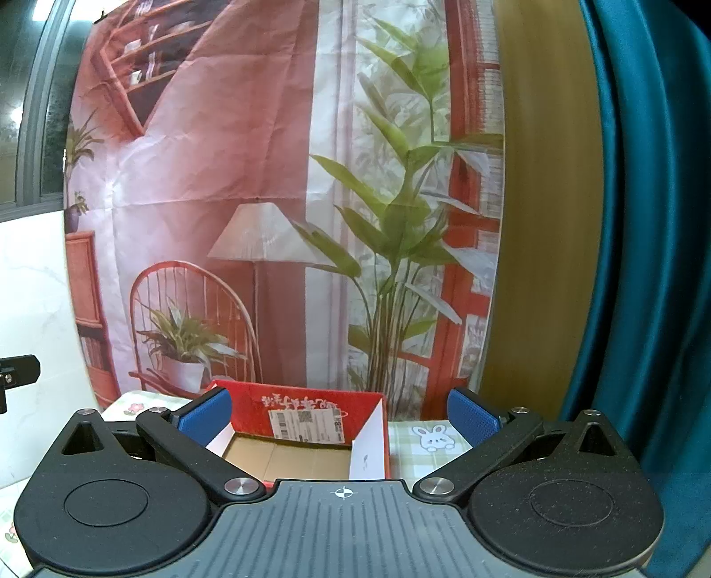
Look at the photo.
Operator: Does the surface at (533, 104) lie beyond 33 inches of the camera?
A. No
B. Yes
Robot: A
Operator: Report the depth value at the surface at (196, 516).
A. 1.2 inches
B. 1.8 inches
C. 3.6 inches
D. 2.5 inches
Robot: B
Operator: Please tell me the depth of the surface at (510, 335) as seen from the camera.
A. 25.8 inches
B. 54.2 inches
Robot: A
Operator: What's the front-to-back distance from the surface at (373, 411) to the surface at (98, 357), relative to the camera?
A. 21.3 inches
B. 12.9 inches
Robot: B
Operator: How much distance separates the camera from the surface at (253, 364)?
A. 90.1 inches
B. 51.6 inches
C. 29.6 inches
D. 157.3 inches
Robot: C
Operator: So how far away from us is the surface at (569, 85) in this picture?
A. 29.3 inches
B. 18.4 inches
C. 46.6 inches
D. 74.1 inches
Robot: B
